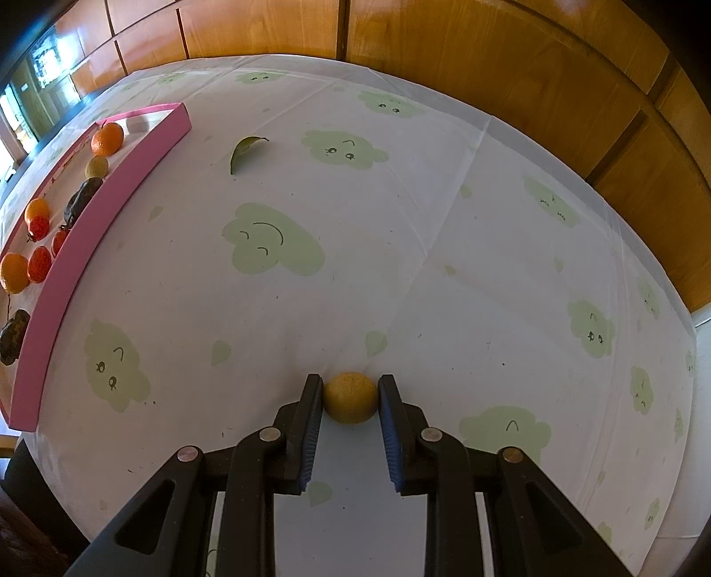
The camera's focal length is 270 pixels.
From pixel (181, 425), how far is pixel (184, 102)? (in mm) 342mm
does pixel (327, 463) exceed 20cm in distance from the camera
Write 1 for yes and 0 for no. 0
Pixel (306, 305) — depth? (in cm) 13.9cm
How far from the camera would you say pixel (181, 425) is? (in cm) 11.0cm
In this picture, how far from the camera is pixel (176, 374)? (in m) 0.119m
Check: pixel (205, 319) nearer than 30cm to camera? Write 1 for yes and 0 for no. 1
